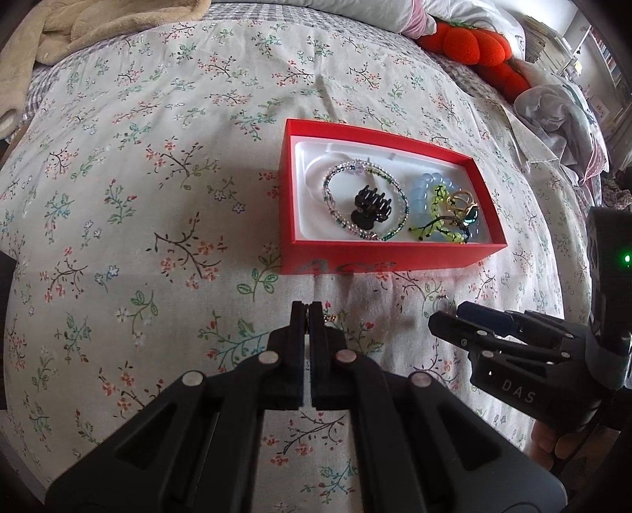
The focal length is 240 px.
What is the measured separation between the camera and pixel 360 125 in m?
0.235

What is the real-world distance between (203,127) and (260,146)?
67 millimetres

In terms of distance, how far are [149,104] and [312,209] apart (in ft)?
0.808

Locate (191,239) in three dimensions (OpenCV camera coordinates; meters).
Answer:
(-0.081, -0.007, 0.159)

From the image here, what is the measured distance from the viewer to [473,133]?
33.4 centimetres

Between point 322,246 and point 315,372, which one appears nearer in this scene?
point 315,372

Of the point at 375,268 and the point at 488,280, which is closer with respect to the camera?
the point at 375,268

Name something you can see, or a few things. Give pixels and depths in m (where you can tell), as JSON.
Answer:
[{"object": "thin beaded bracelet", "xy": [365, 203]}, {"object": "orange plush", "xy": [470, 43]}, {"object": "red box", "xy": [379, 261], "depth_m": 0.151}]

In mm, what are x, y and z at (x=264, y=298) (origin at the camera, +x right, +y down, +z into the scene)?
(-27, 33, 159)

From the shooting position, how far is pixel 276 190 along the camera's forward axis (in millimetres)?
192

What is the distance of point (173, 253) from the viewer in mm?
151

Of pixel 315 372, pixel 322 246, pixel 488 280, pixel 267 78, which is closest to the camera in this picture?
pixel 315 372

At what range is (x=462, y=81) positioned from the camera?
0.426 metres

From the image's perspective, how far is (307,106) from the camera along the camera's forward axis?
23.3 cm

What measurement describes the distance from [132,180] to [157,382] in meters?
0.163

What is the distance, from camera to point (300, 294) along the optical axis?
16.7cm

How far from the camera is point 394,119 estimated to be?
260 mm

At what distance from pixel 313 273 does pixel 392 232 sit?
6.1 centimetres
